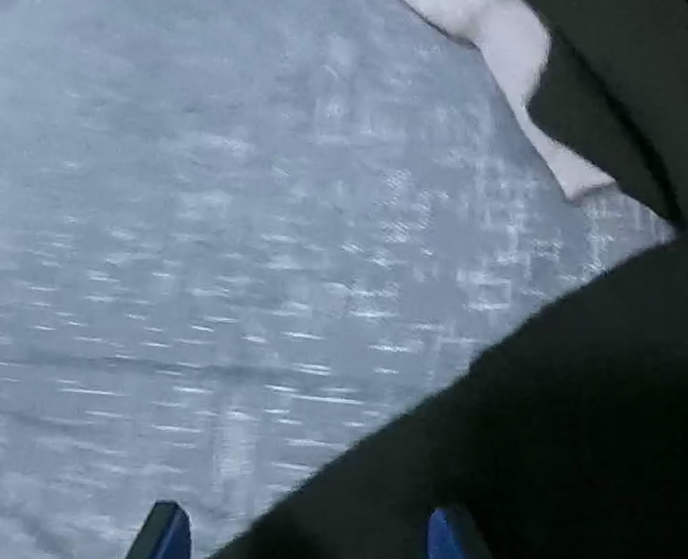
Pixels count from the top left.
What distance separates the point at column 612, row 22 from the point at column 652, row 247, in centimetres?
8 cm or so.

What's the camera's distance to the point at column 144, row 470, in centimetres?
I'd estimate 18 cm.

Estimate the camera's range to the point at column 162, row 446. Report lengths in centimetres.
The depth is 18 cm.

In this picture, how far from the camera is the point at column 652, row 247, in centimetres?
15 cm, roughly.

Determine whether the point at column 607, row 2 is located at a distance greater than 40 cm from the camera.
no

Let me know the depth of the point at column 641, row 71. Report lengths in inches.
6 in, roughly.

